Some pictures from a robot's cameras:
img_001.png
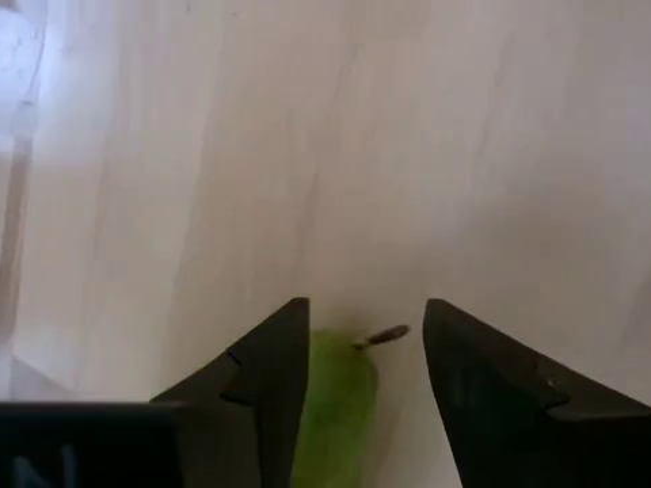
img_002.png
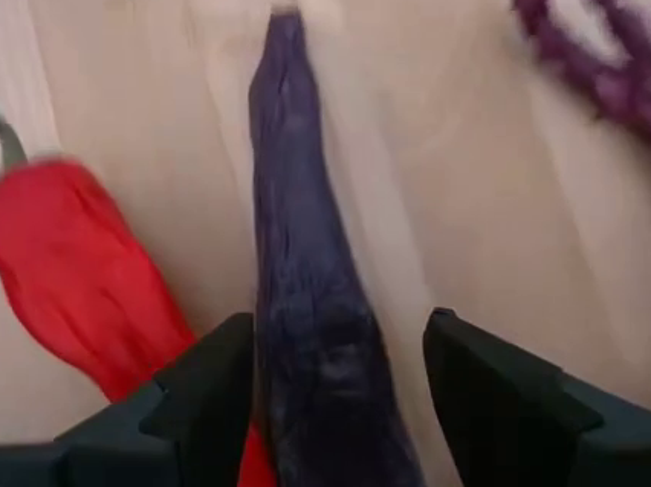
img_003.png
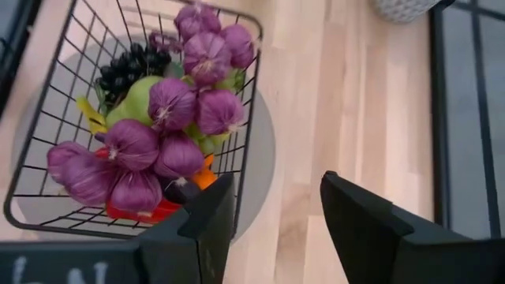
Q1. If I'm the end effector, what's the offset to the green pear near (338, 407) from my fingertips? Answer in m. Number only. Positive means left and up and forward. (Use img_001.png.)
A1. [0.007, -0.039, 0.015]

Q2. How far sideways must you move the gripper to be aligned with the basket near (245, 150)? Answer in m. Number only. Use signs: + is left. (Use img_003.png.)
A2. 0.019

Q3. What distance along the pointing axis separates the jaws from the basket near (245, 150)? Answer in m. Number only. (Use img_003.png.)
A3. 0.176

